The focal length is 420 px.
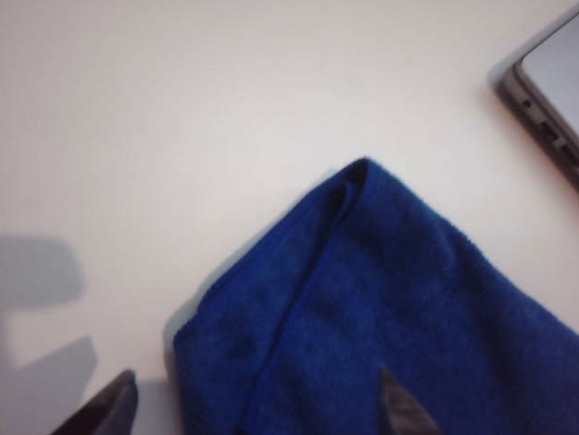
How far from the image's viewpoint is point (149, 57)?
0.201m

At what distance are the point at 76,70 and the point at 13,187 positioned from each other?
0.195 ft

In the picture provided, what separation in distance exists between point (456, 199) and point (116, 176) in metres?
0.170

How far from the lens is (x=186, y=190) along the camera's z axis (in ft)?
0.611

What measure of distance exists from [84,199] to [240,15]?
0.411 feet

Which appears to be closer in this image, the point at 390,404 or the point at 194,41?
the point at 390,404

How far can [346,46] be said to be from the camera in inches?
9.28

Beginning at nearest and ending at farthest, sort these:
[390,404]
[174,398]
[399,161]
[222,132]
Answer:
[390,404]
[174,398]
[222,132]
[399,161]

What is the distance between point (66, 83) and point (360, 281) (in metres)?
0.155

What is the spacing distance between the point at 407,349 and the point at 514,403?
0.054m

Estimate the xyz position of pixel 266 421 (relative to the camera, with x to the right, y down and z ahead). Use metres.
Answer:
(-0.008, 0.076, 0.158)

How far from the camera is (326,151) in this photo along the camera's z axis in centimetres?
21.2

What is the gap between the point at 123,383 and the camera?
3.51 inches

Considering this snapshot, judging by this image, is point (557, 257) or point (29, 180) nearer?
point (29, 180)

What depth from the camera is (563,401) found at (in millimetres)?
187

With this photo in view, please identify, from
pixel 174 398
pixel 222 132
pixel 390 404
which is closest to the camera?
pixel 390 404

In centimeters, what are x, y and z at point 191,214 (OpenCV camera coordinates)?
(-4.3, -0.1, 18.4)

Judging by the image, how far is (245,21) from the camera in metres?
0.222

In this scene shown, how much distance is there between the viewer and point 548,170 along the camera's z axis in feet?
0.818

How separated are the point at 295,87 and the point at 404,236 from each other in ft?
0.315

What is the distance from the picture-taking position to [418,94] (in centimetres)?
23.9

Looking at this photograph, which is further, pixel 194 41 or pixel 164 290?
pixel 194 41

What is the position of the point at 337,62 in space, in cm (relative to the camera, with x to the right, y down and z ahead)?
(2.7, -8.5, 23.1)
